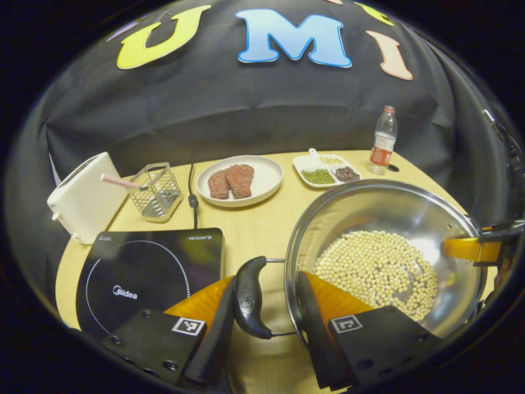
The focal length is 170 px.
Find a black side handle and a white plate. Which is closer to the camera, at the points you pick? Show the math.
Black side handle: pixel (246, 288), depth ≈ 11.2 cm
White plate: pixel (266, 184), depth ≈ 41.9 cm
Comparison: 11.2 < 41.9
Closer to the camera: black side handle
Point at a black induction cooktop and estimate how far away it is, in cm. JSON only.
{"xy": [149, 267], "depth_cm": 18.5}
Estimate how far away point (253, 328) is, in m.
0.085
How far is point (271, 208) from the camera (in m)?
0.358
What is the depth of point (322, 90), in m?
0.413
